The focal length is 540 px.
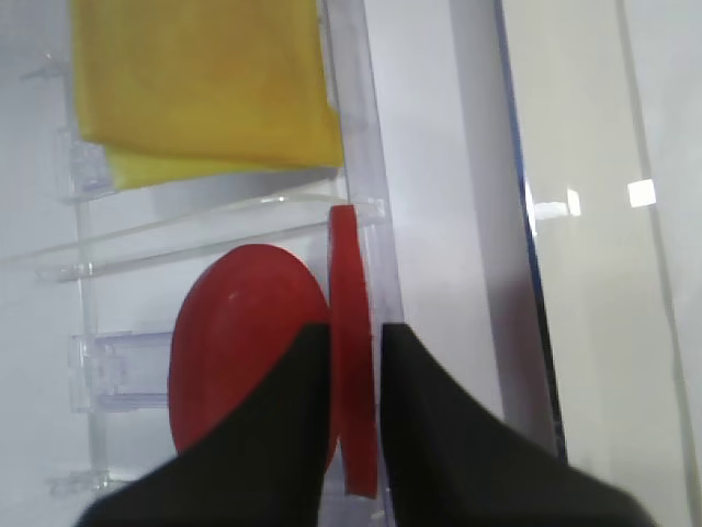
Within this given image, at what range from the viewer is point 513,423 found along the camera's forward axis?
0.182m

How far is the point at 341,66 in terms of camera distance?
0.689 ft

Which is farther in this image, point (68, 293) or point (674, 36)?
point (68, 293)

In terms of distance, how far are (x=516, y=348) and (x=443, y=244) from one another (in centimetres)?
4.3

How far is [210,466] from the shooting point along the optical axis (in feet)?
0.215

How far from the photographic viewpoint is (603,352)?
0.167 m

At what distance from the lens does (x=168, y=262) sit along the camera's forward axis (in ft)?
0.845

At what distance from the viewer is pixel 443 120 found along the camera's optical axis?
0.638ft

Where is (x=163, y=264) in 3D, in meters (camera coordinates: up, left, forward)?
(-0.012, 0.090, 0.259)

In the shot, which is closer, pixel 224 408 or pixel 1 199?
pixel 224 408

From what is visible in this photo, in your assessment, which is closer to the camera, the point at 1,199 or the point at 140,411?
the point at 140,411

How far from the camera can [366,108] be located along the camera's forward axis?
20.8cm

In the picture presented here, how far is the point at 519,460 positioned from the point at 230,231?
0.192 meters

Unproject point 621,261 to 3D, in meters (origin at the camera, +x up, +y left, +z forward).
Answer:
(-0.007, -0.082, 0.165)

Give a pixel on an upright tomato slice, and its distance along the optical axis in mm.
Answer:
(354,329), 114 mm

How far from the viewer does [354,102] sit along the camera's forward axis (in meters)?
0.209

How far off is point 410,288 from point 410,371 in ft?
0.351

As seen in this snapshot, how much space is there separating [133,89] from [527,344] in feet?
0.477
